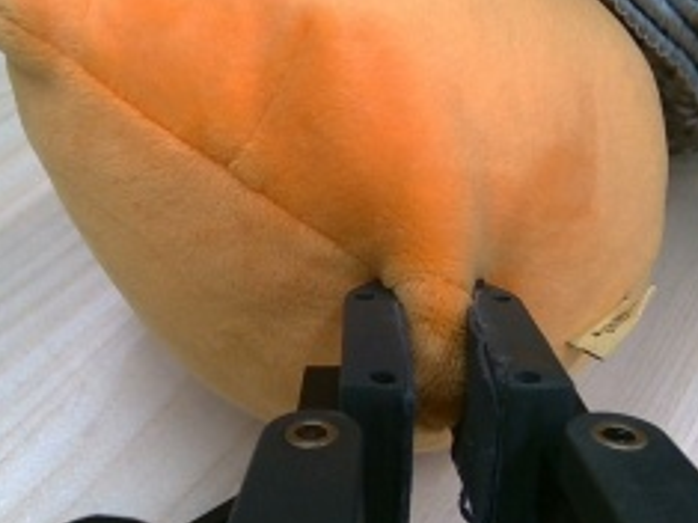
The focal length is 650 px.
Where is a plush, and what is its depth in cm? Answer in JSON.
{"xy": [337, 156], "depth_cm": 10.4}
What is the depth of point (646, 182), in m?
0.130
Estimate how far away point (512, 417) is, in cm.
7.6
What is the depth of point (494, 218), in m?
0.097
